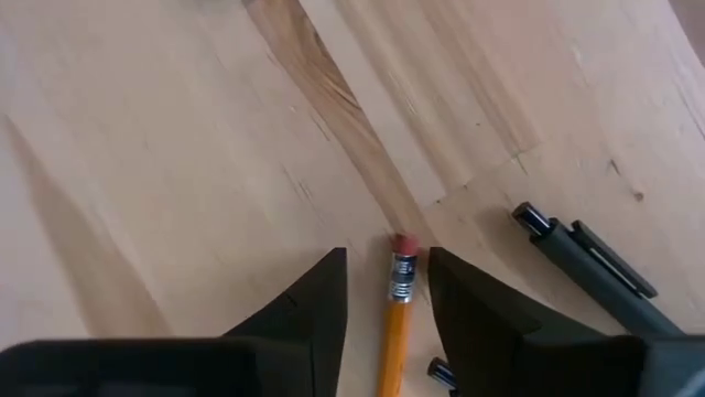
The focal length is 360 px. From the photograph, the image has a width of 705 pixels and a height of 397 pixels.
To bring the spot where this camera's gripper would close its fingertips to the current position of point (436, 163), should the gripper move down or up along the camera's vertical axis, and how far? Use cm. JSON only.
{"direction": "up", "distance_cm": 2.9}

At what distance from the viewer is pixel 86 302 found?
11.8 centimetres

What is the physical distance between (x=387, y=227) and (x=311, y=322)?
49mm

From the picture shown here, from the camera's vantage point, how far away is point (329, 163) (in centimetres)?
10.6

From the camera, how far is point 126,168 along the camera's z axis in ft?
0.368

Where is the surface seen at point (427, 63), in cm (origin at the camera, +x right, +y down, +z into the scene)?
(1.9, -3.8, 10.1)

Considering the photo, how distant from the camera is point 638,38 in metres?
0.095

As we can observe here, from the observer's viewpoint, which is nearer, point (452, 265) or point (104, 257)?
point (452, 265)

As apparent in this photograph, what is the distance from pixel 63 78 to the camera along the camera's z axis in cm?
11.1

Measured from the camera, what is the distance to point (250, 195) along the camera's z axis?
0.358ft

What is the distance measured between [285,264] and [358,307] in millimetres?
26

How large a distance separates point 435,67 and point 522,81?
2.4cm

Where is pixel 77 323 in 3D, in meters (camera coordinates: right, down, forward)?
(-0.095, 0.042, 0.119)

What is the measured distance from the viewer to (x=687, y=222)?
9.8 cm

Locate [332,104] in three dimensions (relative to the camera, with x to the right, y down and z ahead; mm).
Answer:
(-8, -28, 104)

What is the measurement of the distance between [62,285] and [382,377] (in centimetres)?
11.0

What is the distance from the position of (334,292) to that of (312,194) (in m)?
0.038

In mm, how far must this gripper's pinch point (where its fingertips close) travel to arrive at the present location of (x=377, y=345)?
27

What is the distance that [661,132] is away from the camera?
0.317 ft

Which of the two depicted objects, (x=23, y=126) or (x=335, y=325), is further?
(x=23, y=126)

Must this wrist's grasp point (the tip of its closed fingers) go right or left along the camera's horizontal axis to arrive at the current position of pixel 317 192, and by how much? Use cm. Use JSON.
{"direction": "left", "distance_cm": 2.3}

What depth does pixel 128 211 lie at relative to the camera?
4.47 inches

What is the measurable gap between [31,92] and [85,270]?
6.0cm

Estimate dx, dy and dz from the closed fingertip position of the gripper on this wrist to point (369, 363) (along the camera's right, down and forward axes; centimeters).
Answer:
(-0.8, 3.3, 0.1)
